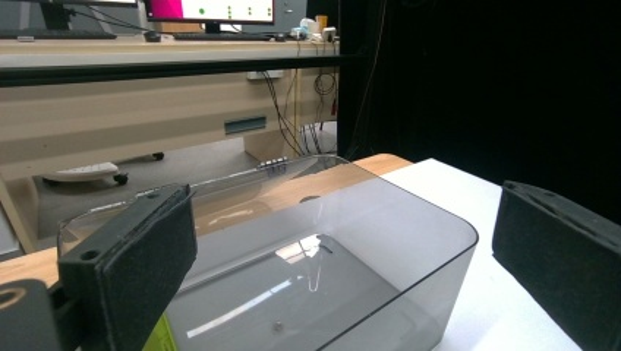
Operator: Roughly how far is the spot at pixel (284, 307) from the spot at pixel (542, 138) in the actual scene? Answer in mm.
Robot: 1190 mm
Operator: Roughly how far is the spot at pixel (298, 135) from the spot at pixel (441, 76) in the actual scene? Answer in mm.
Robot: 765 mm
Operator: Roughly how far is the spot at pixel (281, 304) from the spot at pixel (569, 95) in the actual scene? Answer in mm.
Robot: 1171 mm
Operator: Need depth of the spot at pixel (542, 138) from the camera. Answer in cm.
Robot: 109.3 cm
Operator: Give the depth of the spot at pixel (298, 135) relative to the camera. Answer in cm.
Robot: 174.0 cm
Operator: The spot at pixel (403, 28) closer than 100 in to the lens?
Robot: yes
